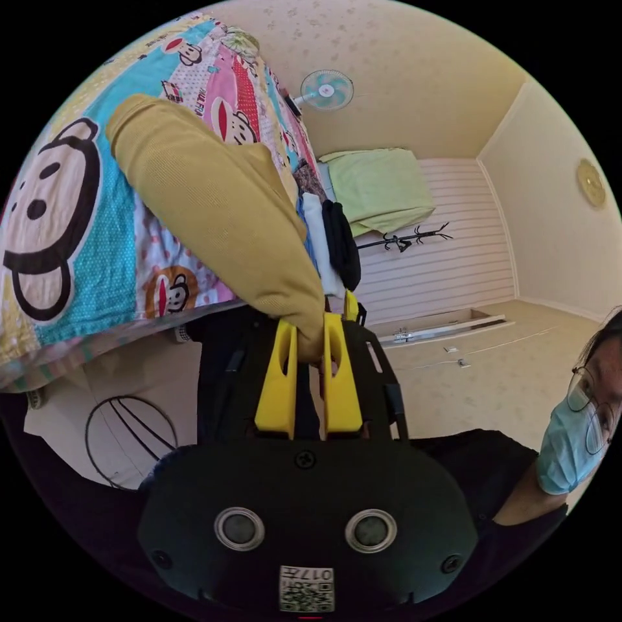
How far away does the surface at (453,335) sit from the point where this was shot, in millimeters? 1542 millimeters
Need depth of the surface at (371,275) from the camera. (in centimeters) 251.0 centimeters
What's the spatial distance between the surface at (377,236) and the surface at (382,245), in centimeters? 14.4 centimeters
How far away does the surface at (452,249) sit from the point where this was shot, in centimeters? 205.7 centimeters
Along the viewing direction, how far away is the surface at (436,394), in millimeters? 869 millimeters
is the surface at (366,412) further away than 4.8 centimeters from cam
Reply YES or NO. YES
